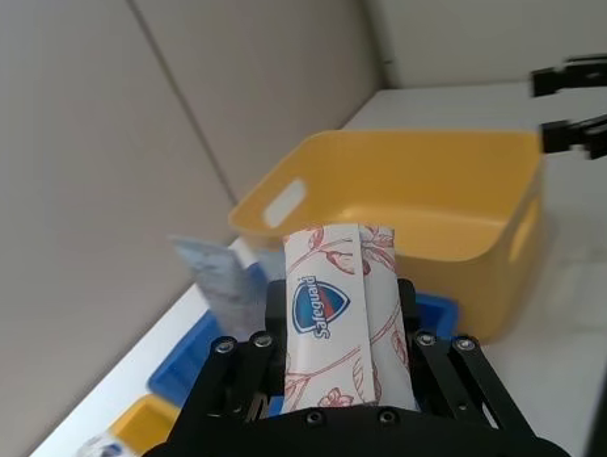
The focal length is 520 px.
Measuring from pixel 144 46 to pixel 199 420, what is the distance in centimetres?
53.7

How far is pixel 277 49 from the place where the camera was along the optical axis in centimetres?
73.4

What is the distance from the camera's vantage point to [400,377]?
0.138 meters

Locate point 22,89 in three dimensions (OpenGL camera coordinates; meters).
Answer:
(-0.264, 0.130, -0.495)

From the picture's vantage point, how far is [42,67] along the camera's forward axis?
503 millimetres

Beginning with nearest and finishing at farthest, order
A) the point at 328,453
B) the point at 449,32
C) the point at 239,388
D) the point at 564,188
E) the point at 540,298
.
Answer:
the point at 328,453, the point at 239,388, the point at 540,298, the point at 564,188, the point at 449,32

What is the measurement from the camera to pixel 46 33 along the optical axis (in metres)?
0.500

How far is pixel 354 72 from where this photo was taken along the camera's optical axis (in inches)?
35.36

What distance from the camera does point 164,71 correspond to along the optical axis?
0.600 metres

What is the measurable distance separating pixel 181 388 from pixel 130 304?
18.1 cm

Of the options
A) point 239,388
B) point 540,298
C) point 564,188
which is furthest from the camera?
point 564,188

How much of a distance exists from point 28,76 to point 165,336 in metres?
0.317

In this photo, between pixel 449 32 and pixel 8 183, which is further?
pixel 449 32

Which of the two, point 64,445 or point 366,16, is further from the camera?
point 366,16

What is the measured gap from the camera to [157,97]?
23.66 inches

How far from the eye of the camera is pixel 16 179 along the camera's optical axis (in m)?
0.509

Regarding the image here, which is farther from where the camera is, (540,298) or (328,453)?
(540,298)

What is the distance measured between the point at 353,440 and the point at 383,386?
0.097ft

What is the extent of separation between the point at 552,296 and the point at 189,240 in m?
0.335

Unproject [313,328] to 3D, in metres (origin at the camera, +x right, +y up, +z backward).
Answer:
(0.003, -0.028, -0.143)

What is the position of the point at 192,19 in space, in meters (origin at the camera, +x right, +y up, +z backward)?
(-0.131, 0.246, -0.615)

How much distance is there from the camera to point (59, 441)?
0.534 m

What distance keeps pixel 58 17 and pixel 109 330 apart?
1.124 ft
